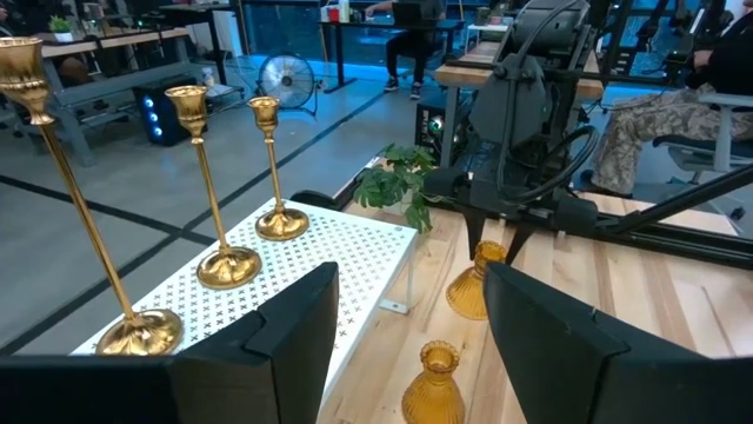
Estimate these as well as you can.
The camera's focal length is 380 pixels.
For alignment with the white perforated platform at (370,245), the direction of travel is left.
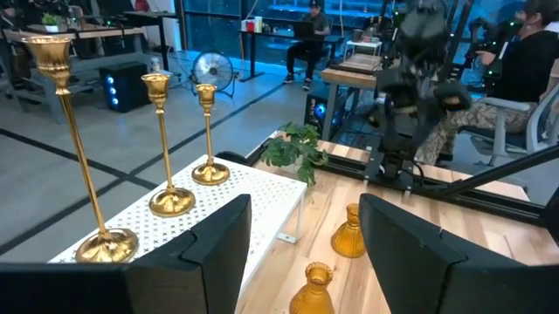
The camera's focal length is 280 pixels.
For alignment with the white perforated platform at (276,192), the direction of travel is left.
